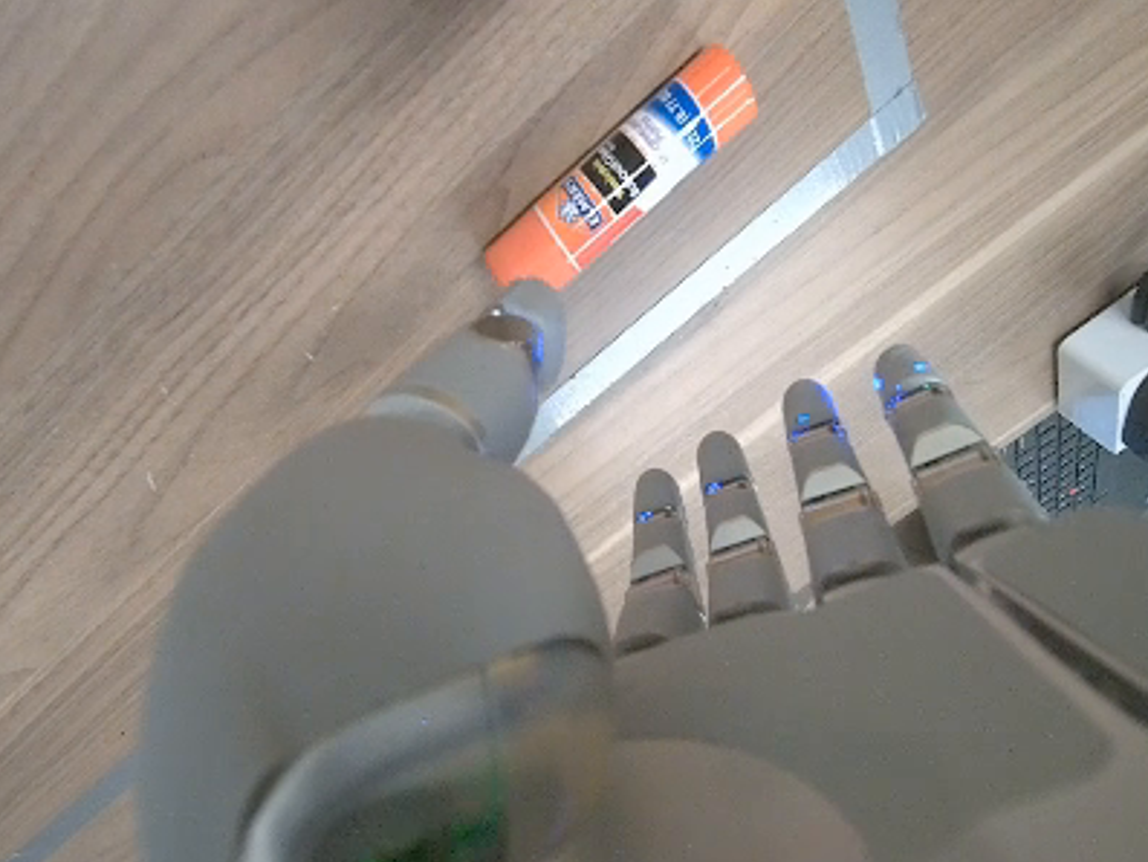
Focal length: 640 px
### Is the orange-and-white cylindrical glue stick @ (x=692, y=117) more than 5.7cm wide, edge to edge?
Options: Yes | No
No

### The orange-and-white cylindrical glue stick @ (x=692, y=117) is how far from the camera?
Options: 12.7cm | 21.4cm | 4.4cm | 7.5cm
21.4cm

